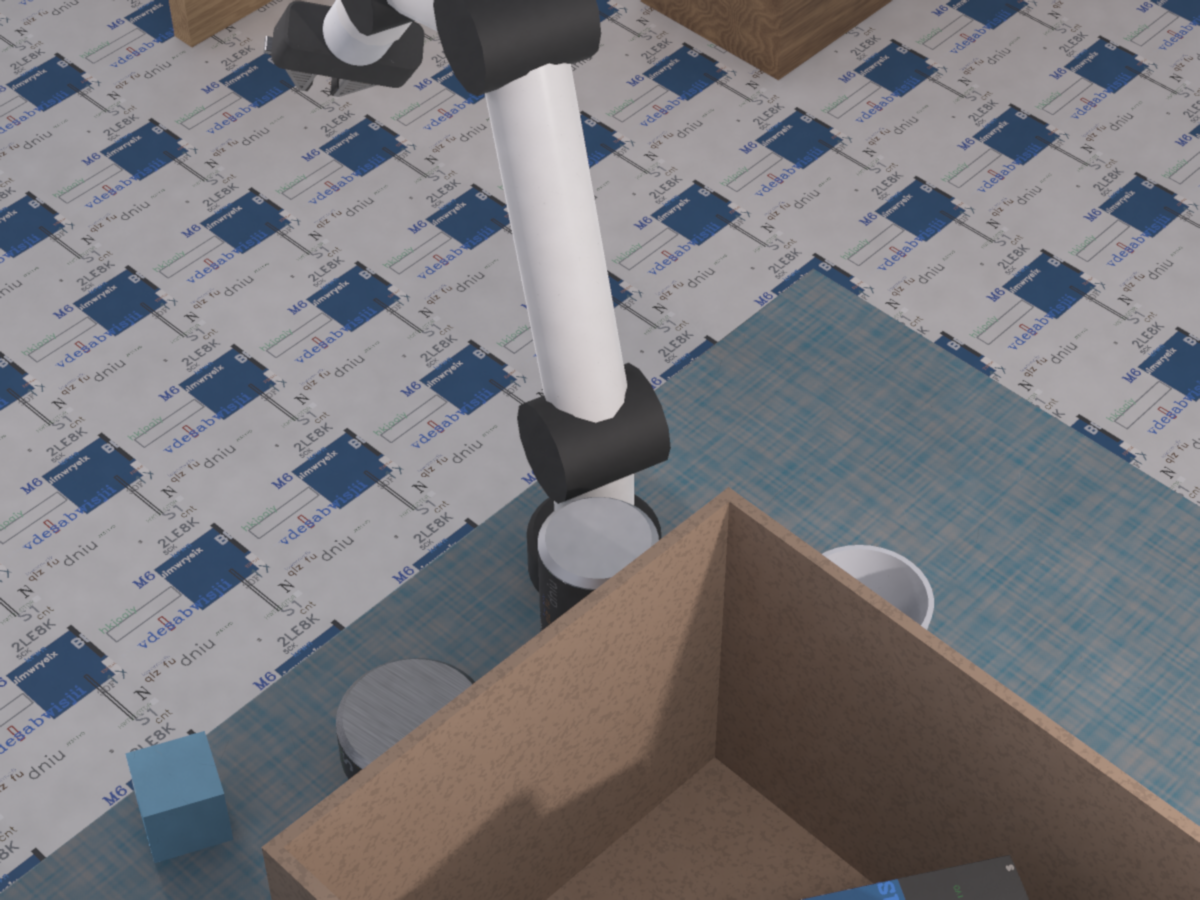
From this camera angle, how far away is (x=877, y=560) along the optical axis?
1338 mm

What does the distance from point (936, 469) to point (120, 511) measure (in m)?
1.05

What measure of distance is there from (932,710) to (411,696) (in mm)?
322

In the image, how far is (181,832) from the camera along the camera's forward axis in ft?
4.26

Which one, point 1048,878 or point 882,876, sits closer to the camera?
point 1048,878

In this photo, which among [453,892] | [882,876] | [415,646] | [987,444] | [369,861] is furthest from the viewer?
[987,444]

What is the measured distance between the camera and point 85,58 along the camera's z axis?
9.137ft

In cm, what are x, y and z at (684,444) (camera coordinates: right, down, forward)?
(5.3, -0.3, 152.0)

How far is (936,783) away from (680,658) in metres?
0.15

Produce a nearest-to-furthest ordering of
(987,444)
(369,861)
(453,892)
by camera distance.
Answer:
1. (369,861)
2. (453,892)
3. (987,444)

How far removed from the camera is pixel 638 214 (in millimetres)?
2601

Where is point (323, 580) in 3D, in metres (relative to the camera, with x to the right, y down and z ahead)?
(-0.259, 0.122, 2.254)

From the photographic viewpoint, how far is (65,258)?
2.56 meters

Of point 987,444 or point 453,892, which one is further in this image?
point 987,444

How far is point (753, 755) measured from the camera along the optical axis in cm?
131.8

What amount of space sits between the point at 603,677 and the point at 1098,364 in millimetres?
1361

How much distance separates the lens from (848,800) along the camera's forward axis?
126.8 centimetres

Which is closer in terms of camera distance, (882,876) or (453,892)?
(453,892)

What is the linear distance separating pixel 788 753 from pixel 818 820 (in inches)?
1.77

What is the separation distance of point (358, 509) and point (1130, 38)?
1119mm

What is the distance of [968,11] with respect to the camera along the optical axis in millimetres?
2842

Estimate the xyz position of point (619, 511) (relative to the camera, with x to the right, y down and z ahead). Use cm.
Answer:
(1.1, 3.4, 131.9)

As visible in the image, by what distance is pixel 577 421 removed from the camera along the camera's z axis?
133.2 centimetres
